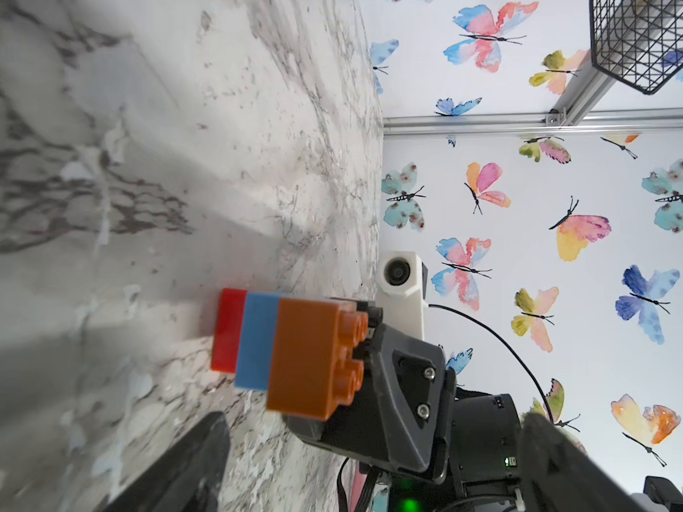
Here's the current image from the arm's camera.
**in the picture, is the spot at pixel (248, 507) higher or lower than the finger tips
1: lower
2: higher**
1

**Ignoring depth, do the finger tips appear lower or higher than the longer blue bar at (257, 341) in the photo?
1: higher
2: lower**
2

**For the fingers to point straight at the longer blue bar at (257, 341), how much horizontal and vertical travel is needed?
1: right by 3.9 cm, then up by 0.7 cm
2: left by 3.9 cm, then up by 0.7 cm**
2

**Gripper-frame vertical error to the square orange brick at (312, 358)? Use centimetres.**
up by 1.7 cm

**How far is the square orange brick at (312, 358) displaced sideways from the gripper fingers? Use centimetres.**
left by 1.7 cm

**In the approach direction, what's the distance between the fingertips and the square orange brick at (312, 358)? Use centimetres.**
0.7 cm

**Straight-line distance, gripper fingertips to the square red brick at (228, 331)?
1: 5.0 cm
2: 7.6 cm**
2

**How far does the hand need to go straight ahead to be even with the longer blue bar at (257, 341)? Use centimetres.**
2.4 cm

